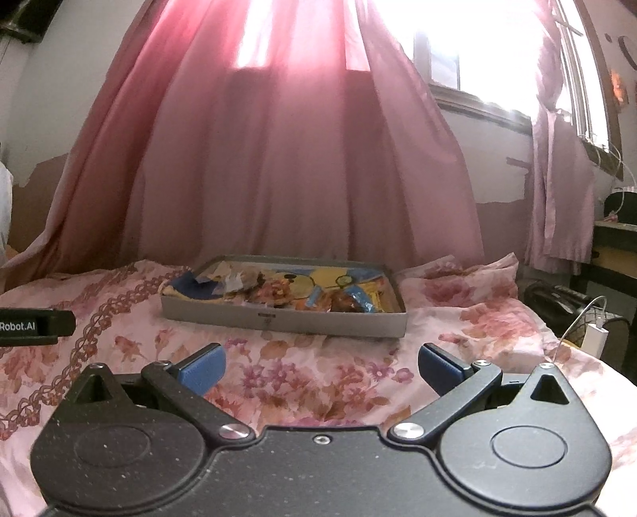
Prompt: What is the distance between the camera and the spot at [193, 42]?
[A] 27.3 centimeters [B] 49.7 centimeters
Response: [B]

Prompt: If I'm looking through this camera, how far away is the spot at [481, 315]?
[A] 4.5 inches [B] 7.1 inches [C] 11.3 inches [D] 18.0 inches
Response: [D]

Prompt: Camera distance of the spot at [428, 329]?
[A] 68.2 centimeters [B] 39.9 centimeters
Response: [B]

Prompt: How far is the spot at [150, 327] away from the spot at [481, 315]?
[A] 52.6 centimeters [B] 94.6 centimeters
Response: [A]

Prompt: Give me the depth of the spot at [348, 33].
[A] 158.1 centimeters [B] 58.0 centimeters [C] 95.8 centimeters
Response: [B]

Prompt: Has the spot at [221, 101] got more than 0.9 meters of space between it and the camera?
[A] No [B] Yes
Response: [A]

